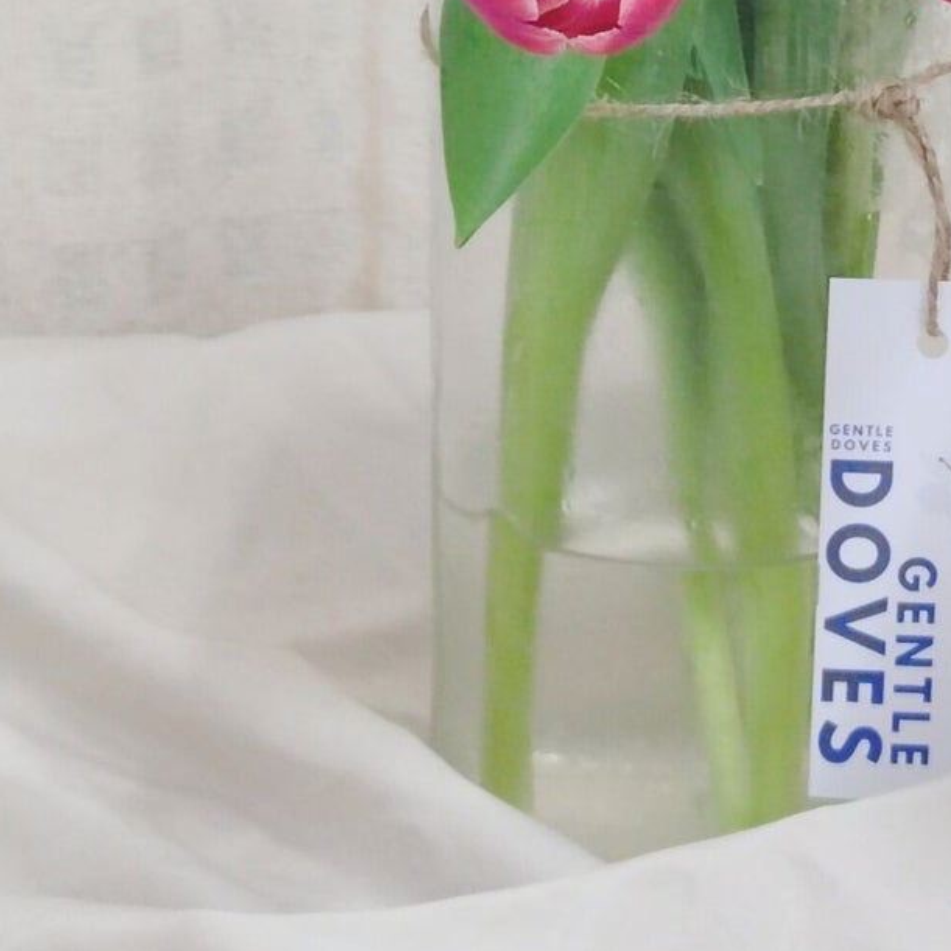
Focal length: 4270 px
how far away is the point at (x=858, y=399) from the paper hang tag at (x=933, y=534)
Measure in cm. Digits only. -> 3.1
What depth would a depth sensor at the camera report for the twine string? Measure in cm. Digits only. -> 79.4
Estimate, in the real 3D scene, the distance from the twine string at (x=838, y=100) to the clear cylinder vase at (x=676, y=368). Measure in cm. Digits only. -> 6.2
